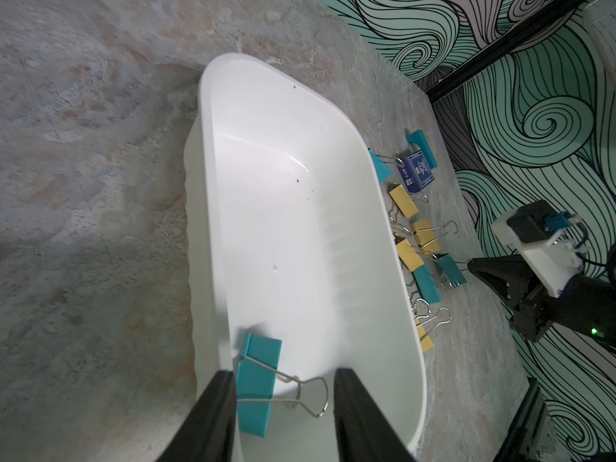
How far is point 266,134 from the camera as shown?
222 millimetres

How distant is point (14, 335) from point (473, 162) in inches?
34.40

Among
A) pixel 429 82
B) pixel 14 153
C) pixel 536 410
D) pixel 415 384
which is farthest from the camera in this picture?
pixel 429 82

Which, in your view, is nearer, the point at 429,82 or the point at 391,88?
the point at 391,88

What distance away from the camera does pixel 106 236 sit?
13.5 cm

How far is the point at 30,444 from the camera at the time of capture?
0.312 feet

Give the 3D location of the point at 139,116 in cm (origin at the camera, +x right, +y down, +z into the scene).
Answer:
(-11.6, -7.3, 16.8)

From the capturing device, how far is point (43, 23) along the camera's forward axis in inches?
5.68

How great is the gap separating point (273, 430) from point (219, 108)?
20.7 centimetres

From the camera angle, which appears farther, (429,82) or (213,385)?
(429,82)

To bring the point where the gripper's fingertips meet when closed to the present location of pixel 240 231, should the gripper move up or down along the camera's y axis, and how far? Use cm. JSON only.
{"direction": "up", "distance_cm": 5.1}

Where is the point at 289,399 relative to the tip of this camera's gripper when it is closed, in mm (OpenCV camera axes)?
(-5, 59, 86)

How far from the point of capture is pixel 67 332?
0.11 metres

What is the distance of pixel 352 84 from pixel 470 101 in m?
0.48

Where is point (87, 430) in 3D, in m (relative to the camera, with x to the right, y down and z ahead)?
(-0.102, 0.086, 0.108)

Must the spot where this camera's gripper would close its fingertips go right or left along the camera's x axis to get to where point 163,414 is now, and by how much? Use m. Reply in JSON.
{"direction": "left", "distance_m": 0.069}

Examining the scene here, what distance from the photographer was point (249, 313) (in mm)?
179

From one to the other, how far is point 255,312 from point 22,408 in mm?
120

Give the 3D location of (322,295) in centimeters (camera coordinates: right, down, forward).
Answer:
(1.2, 5.4, 23.3)

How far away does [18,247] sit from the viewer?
109mm

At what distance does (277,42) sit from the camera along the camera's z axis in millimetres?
315

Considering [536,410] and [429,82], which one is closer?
[536,410]

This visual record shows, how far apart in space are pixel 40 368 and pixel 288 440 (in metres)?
0.14

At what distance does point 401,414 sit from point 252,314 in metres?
0.12

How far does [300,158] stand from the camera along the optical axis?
0.829 ft

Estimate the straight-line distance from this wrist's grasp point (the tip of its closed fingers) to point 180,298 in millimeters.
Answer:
92

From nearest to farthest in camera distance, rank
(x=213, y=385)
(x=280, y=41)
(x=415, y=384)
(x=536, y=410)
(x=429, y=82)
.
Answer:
1. (x=213, y=385)
2. (x=415, y=384)
3. (x=280, y=41)
4. (x=536, y=410)
5. (x=429, y=82)
